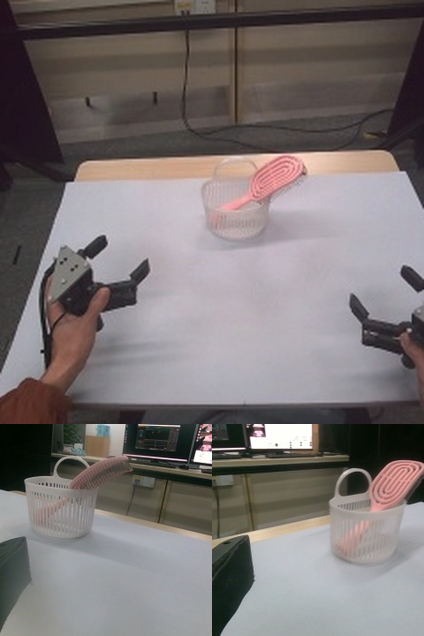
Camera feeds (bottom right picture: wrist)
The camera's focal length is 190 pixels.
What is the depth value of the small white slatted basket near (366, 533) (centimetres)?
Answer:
28.3 cm
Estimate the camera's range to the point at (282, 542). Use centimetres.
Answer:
37.8 cm
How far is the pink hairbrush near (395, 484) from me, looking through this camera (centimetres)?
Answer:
34.0 cm
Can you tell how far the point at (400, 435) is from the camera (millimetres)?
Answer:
1191 mm
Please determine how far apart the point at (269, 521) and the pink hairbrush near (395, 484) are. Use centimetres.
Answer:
132.2 cm
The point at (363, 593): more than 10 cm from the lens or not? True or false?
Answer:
true
